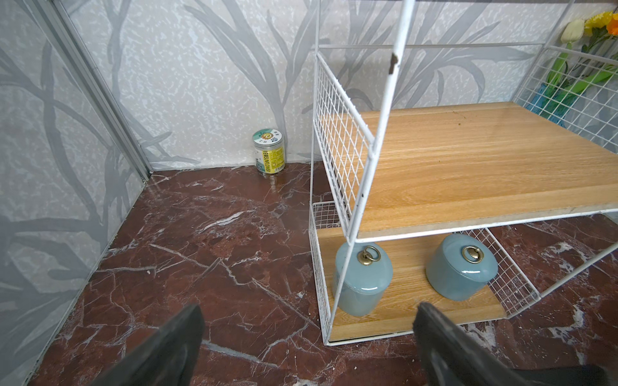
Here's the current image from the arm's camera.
1. point column 82, row 207 further from lens than point column 163, row 143
Yes or no?
No
2. Which object, point column 501, row 216 or point column 218, row 299, has more distance to the camera?
Point column 218, row 299
3. Looking at this photo, is point column 564, row 43 farther from the camera than point column 108, row 263? Yes or no?
Yes
4. I'd like to know the distance between point column 501, row 216 and point column 381, row 14. I need it in centimetres. Round it.
Roughly 48 cm
